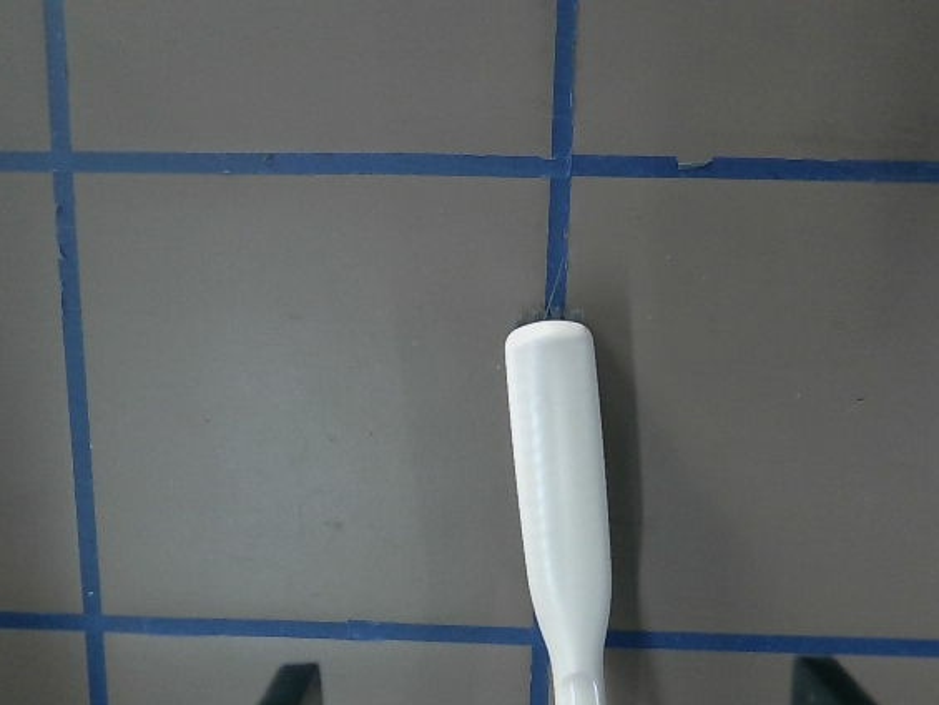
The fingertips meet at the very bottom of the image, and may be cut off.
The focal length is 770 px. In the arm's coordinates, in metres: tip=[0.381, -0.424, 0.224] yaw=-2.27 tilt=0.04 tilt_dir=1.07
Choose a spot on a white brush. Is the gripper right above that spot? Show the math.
White brush: pixel (555, 433)
Where the gripper would land: (540, 493)
Offset right in the picture ≈ 0.007 m
Offset up in the picture ≈ 0.026 m
Picture right, in the arm's axes = (cos(yaw), sin(yaw)) = (cos(-2.27), sin(-2.27)) = (-0.644, -0.765)
Picture up, in the arm's axes = (-sin(yaw), cos(yaw)) = (0.765, -0.644)
Move = offset right * picture right + offset up * picture up = 0.007 * (-0.644, -0.765) + 0.026 * (0.765, -0.644) = (0.015, -0.022) m
New position = tip + move = (0.381, -0.424) + (0.015, -0.022) = (0.396, -0.446) m
Length of the move = sqrt(0.015^2 + (-0.022)^2) = 0.027 m
Lined up (within 0.02 m)? 0.027 >= 0.02, so no
